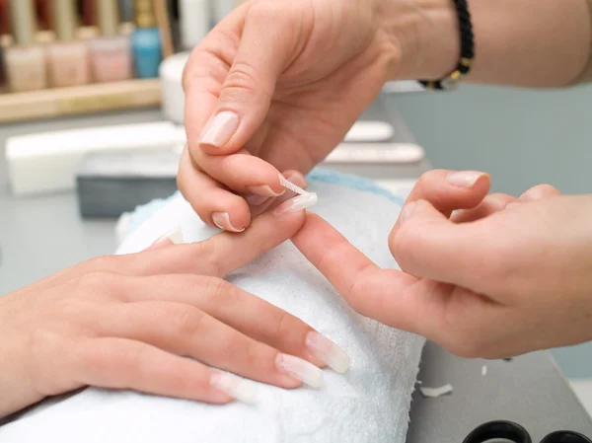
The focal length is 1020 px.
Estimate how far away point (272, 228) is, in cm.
37.5
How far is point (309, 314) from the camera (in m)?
0.355
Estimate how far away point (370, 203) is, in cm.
42.2
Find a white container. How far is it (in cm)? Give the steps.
Position in the image: (173, 87)
Endpoints: (173, 121), (175, 54)
Apparent span = sqrt((175 - 173)**2 + (121 - 54)**2) = 67 px
True span ~ 4.3 cm
Distance = focal length * true span / apparent span = 1020 * 4.3 / 67 = 65.5 cm
